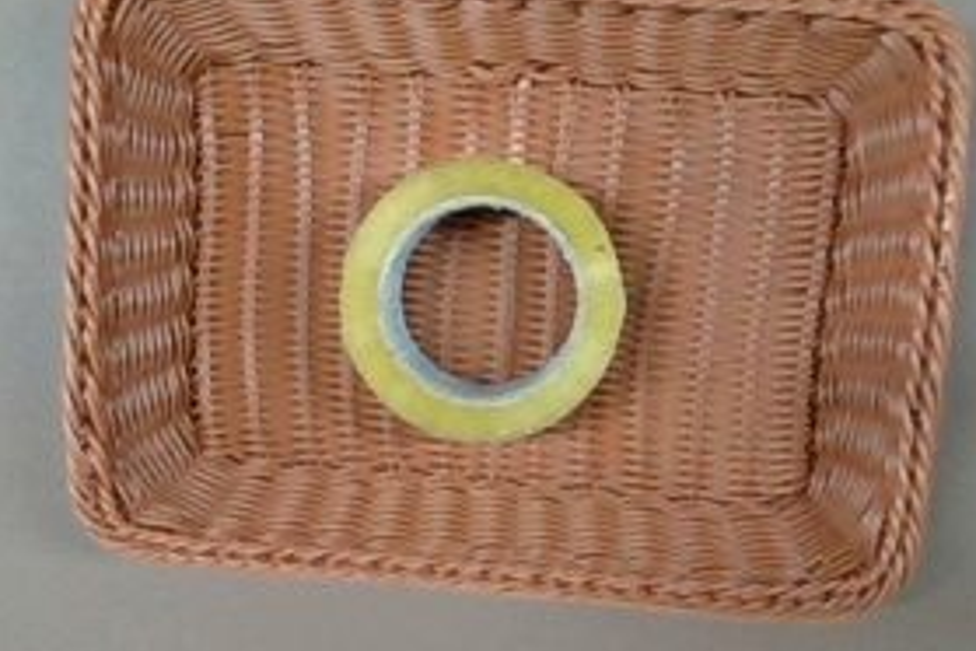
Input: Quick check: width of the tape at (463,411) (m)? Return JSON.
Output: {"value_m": 0.111}
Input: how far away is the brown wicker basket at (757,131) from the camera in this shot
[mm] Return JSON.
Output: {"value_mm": 569}
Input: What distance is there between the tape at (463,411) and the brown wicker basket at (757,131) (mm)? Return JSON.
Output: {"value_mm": 172}
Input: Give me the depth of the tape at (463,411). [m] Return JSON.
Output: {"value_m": 0.548}
